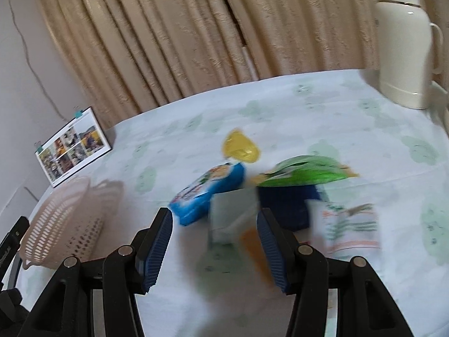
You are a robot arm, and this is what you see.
If I want to set a napkin beside the blue packet at x=205, y=196 on the side facing the dark blue pack, which side of the blue packet at x=205, y=196 is that in the image, right or left?
a. right
b. left
a
Put a dot at the midpoint of the blue packet at x=205, y=196 and the dark blue pack: is the blue packet at x=205, y=196 to the dot's left or right?
a. right
b. left
b
Pushing the green bag at x=304, y=171 from its left side in the image, would it travel toward the edge or the middle of the photo?
a. the edge
b. the middle
a
With two side-by-side cameras at this spot, which would have the smaller pixel offset between views: the dark blue pack or the yellow pouch?
a. the yellow pouch
b. the dark blue pack
a
In top-left-origin pixel coordinates, is the y of the dark blue pack minus the y of the yellow pouch negative or positive?
a. negative
b. positive
b
